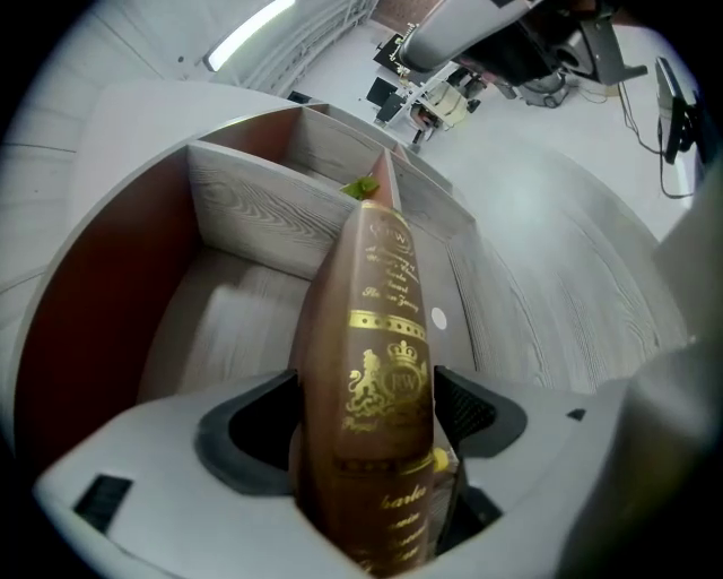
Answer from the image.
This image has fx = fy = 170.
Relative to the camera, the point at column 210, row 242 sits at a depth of 167 mm.
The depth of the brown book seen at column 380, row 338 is 76 mm.
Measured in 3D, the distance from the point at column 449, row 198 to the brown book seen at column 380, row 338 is 485 mm.
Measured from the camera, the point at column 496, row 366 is 290 mm away.
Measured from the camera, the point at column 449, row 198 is 410 mm away.
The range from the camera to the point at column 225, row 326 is 152 mm.
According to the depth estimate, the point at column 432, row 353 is 291 mm from the camera.
